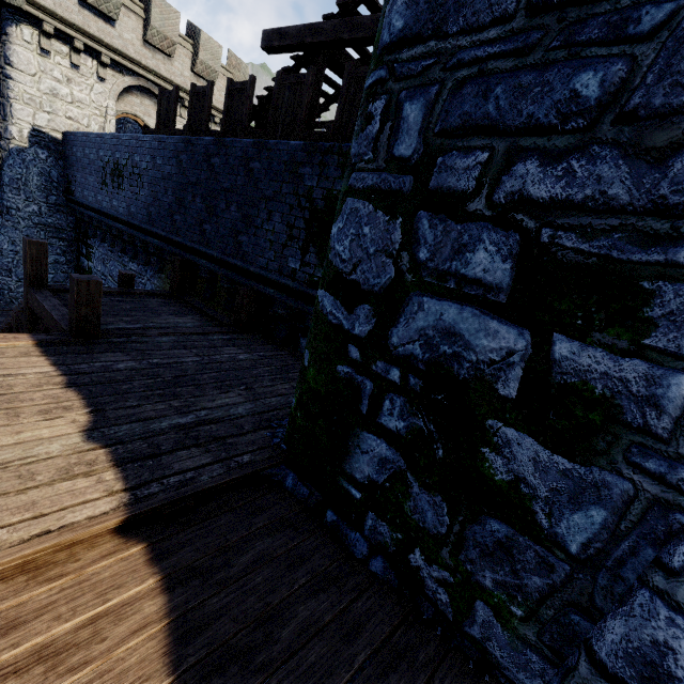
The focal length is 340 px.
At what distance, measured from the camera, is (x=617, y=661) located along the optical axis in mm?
1718

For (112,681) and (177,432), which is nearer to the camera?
(112,681)

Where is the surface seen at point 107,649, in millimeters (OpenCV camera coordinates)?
(-1361, 1783, 1984)

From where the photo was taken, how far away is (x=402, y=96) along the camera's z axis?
2652 mm

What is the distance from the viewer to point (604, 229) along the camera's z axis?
1844 millimetres

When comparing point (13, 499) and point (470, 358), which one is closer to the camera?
point (470, 358)

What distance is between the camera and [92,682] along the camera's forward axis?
184cm

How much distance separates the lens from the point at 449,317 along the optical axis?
2.46 metres

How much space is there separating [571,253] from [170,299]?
29.8ft

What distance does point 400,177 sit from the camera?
2693mm

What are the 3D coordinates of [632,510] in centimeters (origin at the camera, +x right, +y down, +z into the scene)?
(154, 89, 181)

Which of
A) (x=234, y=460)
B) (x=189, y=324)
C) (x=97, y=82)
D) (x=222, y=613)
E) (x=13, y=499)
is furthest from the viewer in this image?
(x=97, y=82)

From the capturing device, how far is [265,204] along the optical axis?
6.93m

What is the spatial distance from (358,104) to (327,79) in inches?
132

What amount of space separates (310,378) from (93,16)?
19436 millimetres

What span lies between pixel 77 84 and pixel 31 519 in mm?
19155

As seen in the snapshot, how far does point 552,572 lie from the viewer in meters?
2.08

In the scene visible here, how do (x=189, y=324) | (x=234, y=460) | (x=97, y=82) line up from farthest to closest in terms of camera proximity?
(x=97, y=82) > (x=189, y=324) > (x=234, y=460)

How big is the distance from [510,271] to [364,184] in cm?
147

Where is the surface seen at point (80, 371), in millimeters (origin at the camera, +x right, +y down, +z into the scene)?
(-3444, 387, 4508)

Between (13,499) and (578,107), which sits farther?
(13,499)

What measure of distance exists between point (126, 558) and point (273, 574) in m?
1.07

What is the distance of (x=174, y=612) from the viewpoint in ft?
7.35
